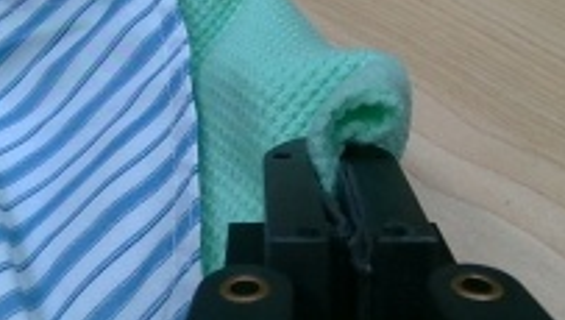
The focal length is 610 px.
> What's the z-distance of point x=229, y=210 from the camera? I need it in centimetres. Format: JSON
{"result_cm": 12.9}
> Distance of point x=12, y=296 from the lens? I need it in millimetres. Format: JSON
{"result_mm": 127}
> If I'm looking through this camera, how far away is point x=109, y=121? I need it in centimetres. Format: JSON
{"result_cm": 14.5}
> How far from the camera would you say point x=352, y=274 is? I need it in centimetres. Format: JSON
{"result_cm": 8.1}
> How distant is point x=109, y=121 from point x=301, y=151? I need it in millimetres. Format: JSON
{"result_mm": 62}
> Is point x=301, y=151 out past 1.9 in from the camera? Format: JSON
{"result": true}
